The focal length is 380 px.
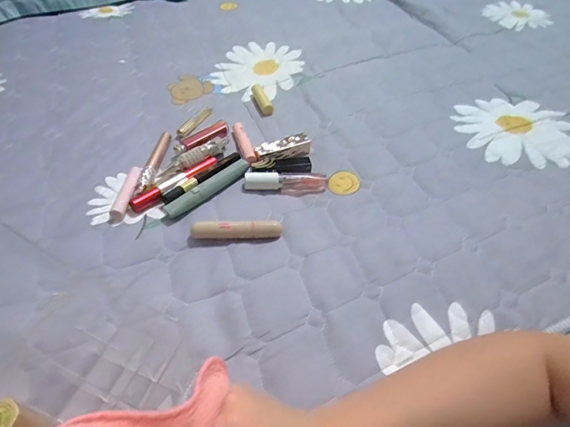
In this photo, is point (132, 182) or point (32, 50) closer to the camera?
point (132, 182)

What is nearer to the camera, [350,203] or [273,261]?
[273,261]

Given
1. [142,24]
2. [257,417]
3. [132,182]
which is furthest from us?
[142,24]

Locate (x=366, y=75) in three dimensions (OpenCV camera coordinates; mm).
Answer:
(145, -247, 683)

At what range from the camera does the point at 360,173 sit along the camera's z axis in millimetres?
519

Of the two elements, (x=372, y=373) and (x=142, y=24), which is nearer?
(x=372, y=373)

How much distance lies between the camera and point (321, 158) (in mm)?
544

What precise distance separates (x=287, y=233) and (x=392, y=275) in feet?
0.409

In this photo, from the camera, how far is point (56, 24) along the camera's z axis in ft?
2.597

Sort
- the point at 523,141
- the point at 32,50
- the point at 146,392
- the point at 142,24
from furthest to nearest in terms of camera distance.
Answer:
the point at 142,24 > the point at 32,50 > the point at 523,141 > the point at 146,392

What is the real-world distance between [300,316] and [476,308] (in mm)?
177

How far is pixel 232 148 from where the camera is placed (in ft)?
1.782

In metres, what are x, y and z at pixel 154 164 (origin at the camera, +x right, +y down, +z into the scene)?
(-0.177, -0.066, 0.498)

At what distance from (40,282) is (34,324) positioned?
50mm

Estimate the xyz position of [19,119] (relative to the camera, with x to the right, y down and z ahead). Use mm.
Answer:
(-414, -147, 565)

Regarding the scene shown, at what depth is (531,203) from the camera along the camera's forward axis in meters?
0.484

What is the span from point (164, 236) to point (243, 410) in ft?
0.792

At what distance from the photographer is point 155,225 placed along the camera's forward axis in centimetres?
44.0

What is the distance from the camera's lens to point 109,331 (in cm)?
34.8

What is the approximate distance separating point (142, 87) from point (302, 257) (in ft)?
1.429

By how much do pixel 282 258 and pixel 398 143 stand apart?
0.265 m

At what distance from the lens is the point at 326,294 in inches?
15.24

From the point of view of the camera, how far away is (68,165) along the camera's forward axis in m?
0.502
